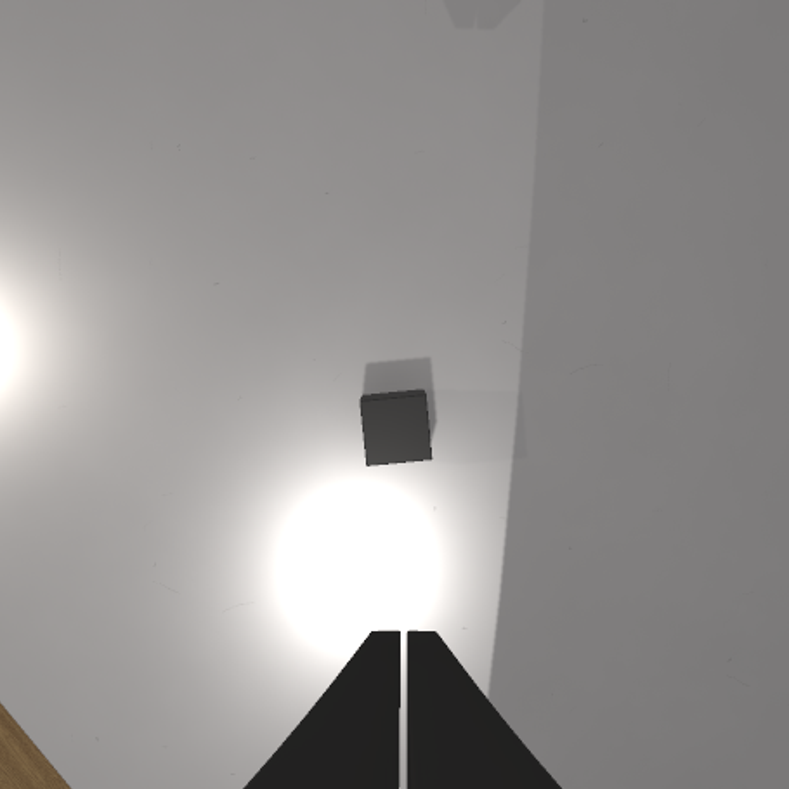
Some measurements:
the spot at (x=39, y=65) up/down offset (gripper frame): up: 137 mm
the spot at (x=326, y=262) up/down offset (gripper frame): up: 39 mm
finger-to-cube seen at (x=396, y=427) gap: 230 mm
